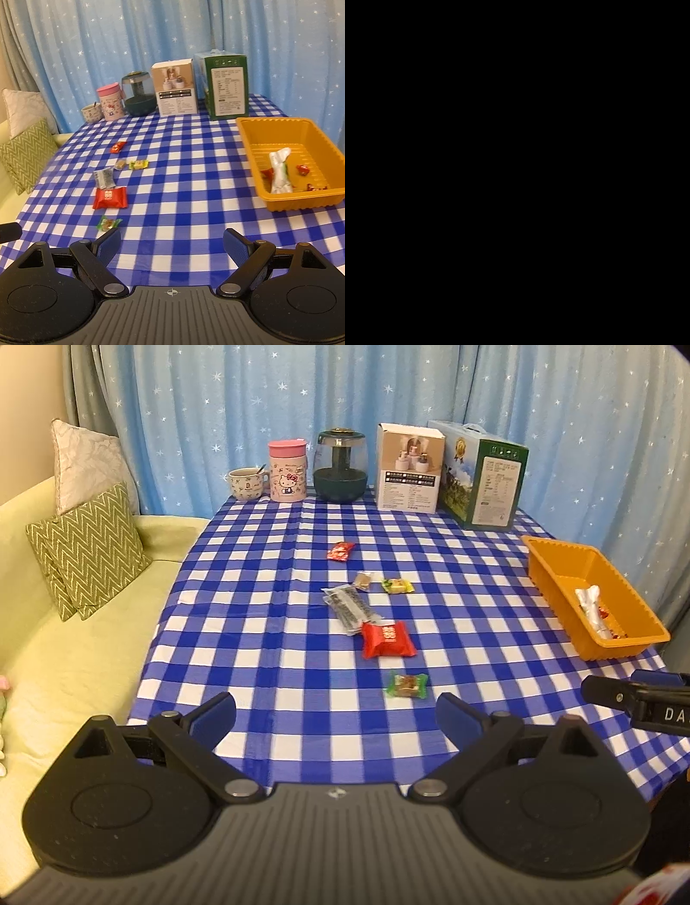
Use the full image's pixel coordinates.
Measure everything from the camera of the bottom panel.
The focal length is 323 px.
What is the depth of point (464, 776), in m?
0.062
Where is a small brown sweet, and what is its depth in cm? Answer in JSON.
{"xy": [363, 580], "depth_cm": 46.0}
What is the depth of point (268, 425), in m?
0.871
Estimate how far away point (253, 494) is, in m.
0.694
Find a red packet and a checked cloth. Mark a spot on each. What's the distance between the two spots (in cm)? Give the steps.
Red packet: at (388, 639), depth ≈ 35.3 cm
Checked cloth: at (268, 612), depth ≈ 41.5 cm
Difference in the image plane ≈ 15.0 cm
Depth difference = 41.5 − 35.3 = 6.2 cm
Straight-line distance = √(difference in the image plane² + depth difference²) = √(15.0² + 6.2²) = 16.2 cm
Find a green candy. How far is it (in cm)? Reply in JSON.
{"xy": [408, 684], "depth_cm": 32.1}
